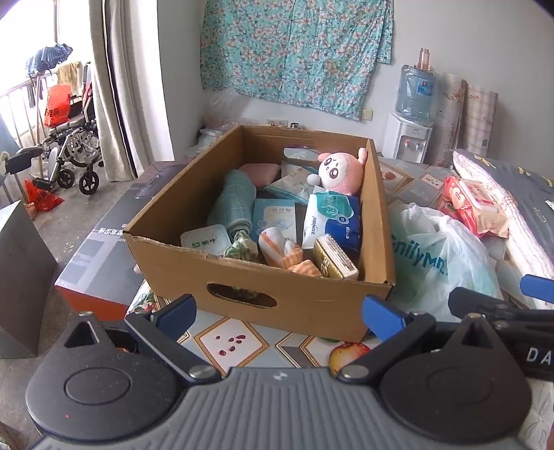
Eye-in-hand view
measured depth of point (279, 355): 0.278 meters
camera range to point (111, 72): 1.143 meters
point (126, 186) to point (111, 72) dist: 0.796 meters
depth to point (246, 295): 0.289 meters
